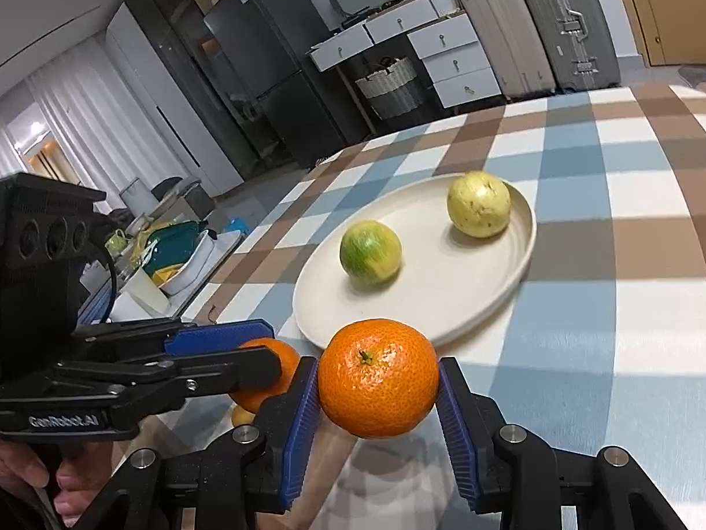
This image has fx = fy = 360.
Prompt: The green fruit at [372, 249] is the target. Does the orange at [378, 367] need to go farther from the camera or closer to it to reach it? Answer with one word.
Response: Farther

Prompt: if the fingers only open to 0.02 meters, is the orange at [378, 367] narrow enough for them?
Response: No

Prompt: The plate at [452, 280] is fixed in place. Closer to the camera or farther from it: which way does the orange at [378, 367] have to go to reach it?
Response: Farther

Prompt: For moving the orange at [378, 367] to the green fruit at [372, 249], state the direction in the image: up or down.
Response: Up

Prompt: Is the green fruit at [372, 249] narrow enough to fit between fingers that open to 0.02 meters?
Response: No

